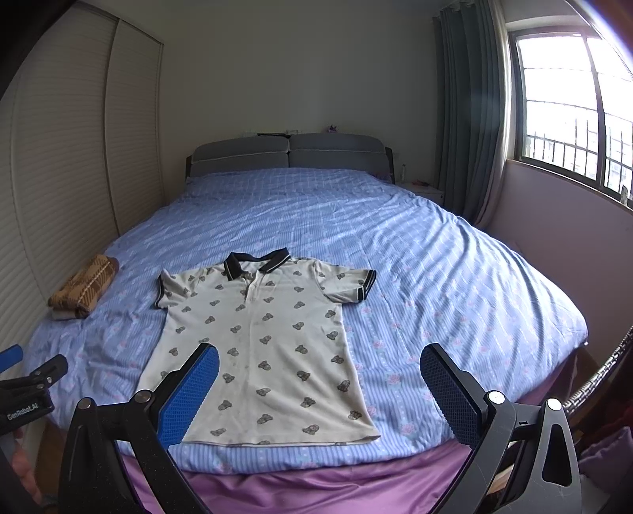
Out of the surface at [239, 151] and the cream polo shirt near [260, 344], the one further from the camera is the surface at [239, 151].
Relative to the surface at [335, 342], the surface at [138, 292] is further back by 9 cm.
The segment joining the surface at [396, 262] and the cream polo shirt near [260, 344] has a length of 43 cm.
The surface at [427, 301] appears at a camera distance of 52 cm.
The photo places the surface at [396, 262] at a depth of 66 cm.
